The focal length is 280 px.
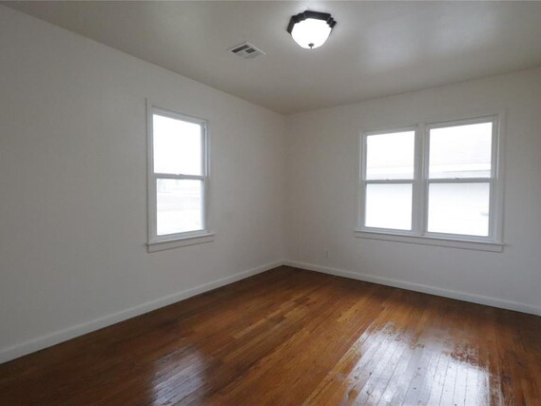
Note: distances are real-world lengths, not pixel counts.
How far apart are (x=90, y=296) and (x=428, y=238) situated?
389cm

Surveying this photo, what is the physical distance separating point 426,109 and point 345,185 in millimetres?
1491

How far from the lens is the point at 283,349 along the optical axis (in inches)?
93.2

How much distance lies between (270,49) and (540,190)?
323 centimetres

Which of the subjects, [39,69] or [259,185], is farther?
[259,185]

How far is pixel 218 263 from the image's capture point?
3919 millimetres

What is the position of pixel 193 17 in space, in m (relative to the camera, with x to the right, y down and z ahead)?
(-0.61, -1.48, 2.24)

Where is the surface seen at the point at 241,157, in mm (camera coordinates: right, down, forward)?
(-438, -690, 4222)

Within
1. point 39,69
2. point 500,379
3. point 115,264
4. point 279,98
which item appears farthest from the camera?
point 279,98

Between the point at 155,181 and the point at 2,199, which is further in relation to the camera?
the point at 155,181

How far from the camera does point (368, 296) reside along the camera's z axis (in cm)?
354

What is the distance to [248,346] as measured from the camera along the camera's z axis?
2.42 meters

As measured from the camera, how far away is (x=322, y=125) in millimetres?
4552

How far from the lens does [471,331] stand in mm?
2613

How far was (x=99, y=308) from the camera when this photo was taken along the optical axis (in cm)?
275

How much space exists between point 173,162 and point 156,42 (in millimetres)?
1260

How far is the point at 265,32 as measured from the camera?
2.40 metres

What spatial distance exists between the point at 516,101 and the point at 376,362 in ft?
10.5

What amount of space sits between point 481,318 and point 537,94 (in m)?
2.48

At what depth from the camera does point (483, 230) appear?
3.27 m

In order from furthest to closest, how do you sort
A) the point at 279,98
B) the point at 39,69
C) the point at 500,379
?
the point at 279,98
the point at 39,69
the point at 500,379

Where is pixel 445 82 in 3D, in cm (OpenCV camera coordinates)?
(216, -149, 335)

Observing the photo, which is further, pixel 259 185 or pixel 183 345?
pixel 259 185
